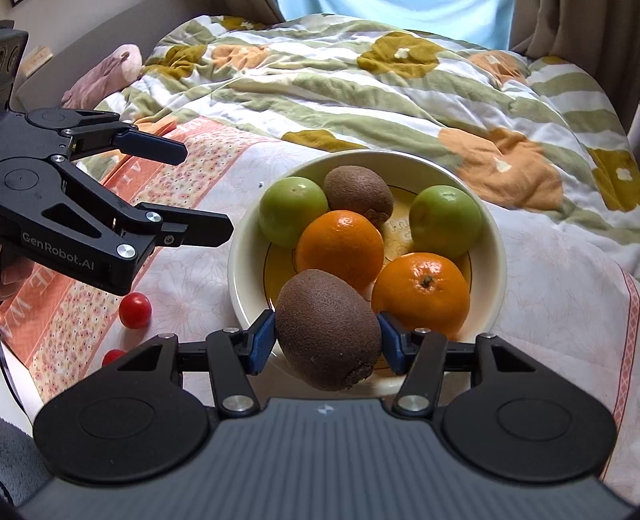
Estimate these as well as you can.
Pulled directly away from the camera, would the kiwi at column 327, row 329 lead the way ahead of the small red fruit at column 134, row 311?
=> no
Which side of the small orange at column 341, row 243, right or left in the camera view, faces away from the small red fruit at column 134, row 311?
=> right
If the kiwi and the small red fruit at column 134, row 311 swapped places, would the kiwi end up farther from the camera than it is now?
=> yes
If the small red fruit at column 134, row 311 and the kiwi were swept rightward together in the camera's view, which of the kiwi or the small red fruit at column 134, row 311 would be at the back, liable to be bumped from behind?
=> the small red fruit
